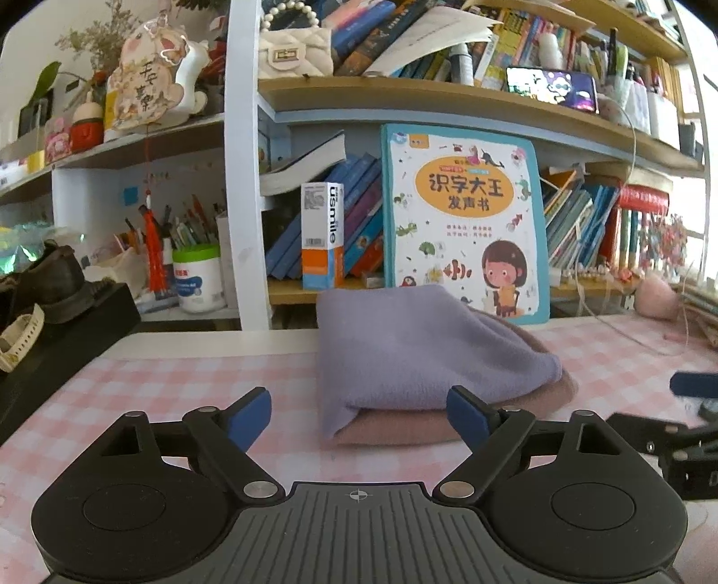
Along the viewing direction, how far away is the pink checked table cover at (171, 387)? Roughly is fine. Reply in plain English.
Its depth is about 29 centimeters.
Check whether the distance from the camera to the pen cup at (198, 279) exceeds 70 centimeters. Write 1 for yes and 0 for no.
0
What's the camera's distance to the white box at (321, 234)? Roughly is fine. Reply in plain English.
Roughly 42 centimeters from the viewpoint.
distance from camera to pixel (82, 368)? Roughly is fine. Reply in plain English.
30 centimeters, roughly.
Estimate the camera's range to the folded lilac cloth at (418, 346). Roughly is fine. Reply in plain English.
Estimated at 26 centimeters.
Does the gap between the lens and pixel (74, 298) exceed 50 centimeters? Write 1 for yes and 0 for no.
0
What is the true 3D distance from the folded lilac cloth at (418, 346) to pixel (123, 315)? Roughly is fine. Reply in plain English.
Close to 43 centimeters.
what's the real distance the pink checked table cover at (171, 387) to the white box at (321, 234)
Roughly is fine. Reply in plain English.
approx 26 centimeters
